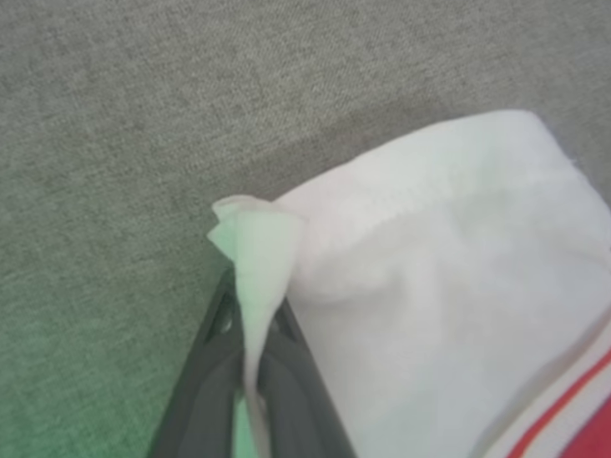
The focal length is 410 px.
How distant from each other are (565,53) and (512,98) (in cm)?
2.8

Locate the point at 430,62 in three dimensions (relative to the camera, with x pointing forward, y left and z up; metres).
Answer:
(0.122, -0.036, 0.049)

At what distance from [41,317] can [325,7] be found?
0.365 ft

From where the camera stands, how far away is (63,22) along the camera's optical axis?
97 mm

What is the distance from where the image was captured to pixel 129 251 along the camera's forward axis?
9.5 cm

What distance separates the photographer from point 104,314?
9.2cm

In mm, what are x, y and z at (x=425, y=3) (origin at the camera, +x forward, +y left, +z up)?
(125, -36, 69)

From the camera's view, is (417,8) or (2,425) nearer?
(2,425)

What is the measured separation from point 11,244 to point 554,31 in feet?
0.56

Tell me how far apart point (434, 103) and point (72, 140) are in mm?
99

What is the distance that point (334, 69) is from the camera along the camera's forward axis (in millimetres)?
114

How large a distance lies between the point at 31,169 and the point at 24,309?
33 millimetres

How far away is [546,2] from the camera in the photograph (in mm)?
137

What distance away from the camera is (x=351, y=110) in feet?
0.37

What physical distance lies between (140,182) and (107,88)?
0.03 m

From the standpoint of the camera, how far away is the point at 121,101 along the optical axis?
0.320 ft

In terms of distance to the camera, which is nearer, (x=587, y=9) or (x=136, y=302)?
(x=136, y=302)

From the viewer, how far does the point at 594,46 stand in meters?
0.14

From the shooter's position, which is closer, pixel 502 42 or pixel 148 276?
pixel 148 276

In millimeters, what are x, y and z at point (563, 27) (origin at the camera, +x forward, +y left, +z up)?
(137, -83, 65)

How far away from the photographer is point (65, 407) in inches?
3.49
